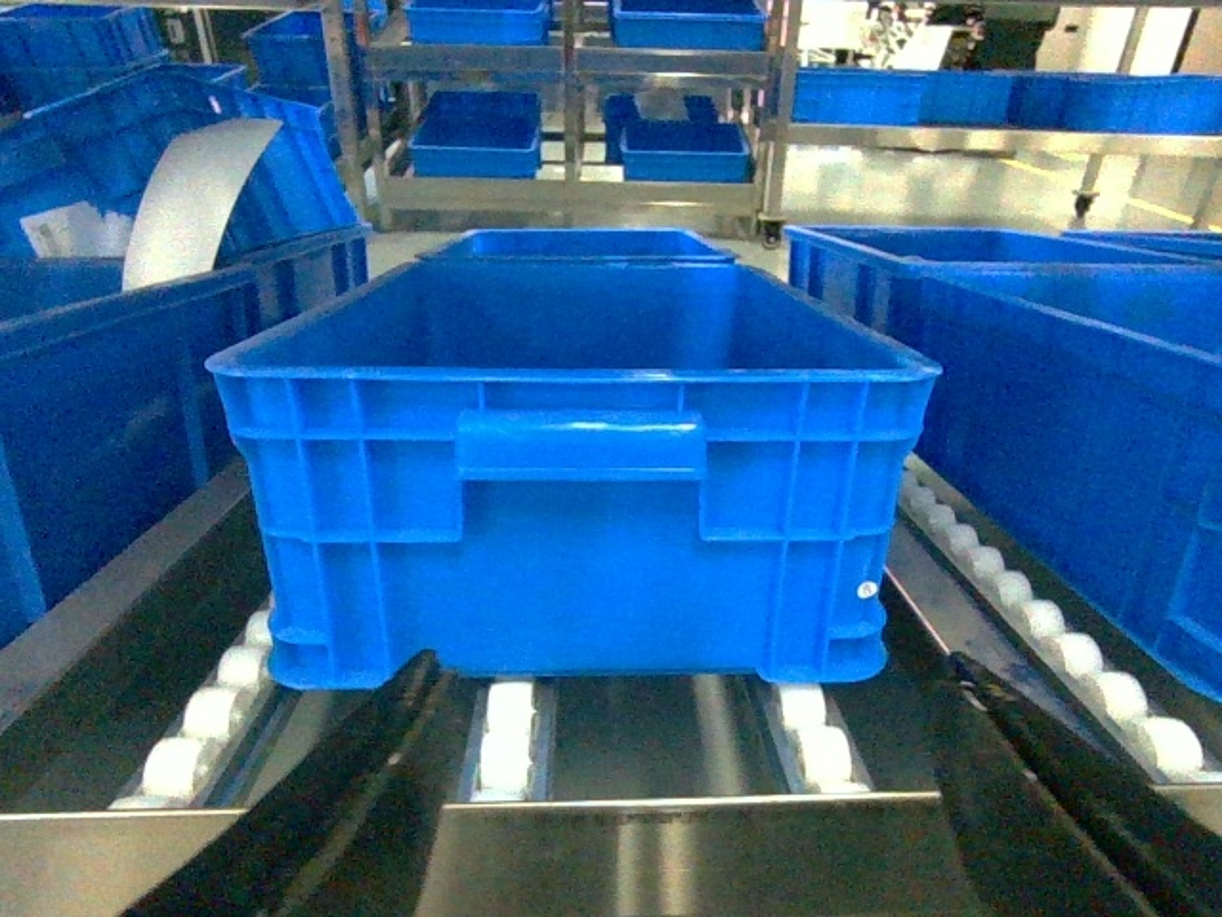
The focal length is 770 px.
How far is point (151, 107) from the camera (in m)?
0.687
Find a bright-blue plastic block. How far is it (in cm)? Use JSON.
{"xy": [111, 425], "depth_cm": 48.2}
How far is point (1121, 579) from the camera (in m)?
0.438
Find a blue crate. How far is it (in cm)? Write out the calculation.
Pixel: (596, 469)
Edge pixels: (250, 475), (899, 467)
Size in the image = sqrt((899 - 250)^2 + (475 - 467)^2) = 649 px
Actual size ≈ 29.0 cm
Distance from the camera = focal length * actual size / size in the image = 770 * 29.0 / 649 = 34.4 cm
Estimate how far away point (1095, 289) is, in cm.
71.4
